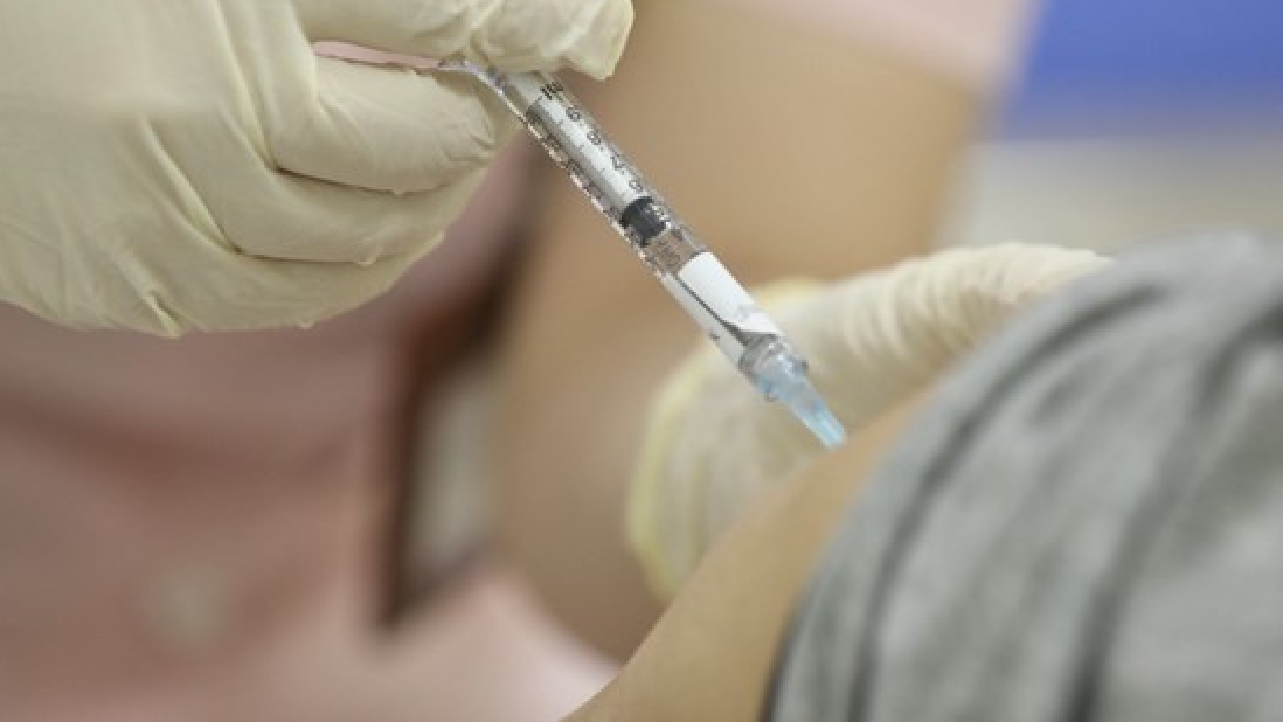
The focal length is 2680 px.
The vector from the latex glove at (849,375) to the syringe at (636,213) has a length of 5 cm.
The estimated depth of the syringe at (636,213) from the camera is 49 cm.
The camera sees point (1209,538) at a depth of 35 cm.
